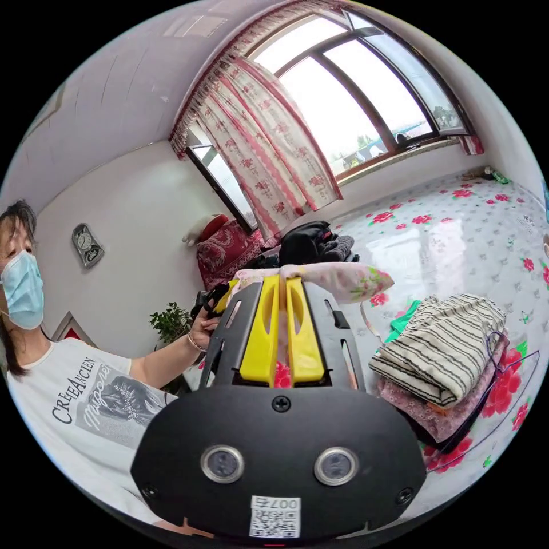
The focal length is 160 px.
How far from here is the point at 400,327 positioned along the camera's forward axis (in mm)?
417

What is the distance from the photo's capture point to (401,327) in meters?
0.418

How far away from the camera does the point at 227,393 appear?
0.153 feet
